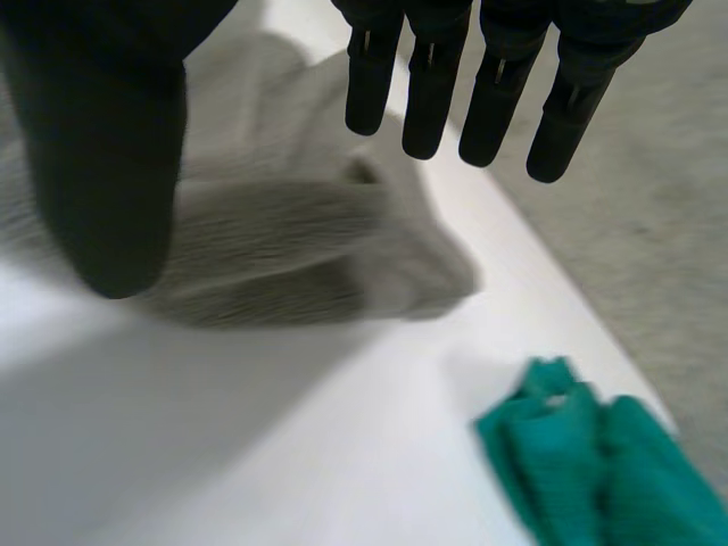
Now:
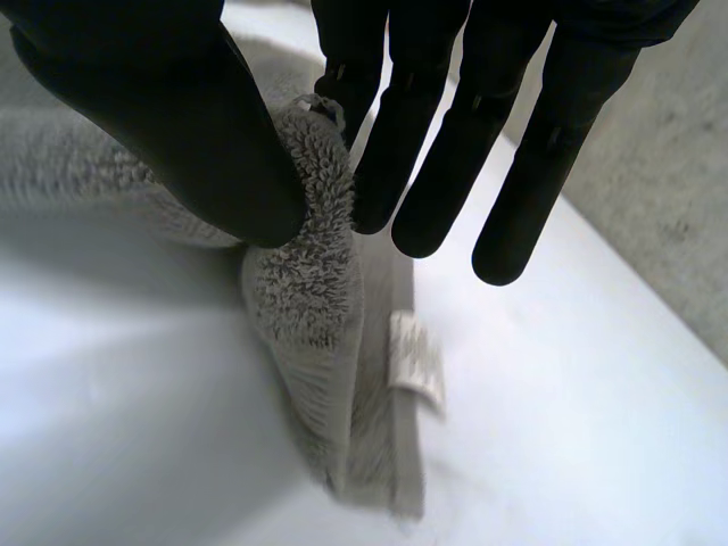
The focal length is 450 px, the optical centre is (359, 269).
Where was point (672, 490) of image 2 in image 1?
[455, 318]
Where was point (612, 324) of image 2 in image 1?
[439, 195]
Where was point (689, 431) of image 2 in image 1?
[487, 282]
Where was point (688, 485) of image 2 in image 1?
[471, 316]
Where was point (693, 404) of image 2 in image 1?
[499, 265]
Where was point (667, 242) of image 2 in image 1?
[508, 137]
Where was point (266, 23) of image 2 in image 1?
out of view
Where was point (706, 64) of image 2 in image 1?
out of view
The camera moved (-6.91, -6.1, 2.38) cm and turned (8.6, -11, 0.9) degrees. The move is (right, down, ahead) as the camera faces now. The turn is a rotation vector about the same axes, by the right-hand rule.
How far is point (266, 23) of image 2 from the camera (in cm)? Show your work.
Same point in image 1: out of view, so can't triangulate
Depth ≈ 43.7 cm
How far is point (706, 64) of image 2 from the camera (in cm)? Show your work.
Same point in image 1: out of view, so can't triangulate
Depth ≈ 50.0 cm
